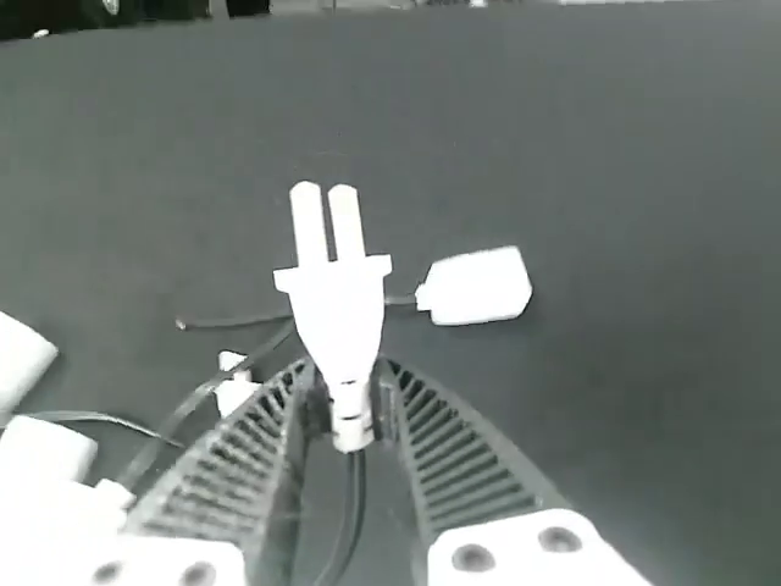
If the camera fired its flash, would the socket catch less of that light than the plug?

yes

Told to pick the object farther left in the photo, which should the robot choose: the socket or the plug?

the plug

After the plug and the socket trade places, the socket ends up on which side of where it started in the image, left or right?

left

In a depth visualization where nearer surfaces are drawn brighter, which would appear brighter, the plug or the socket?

the plug

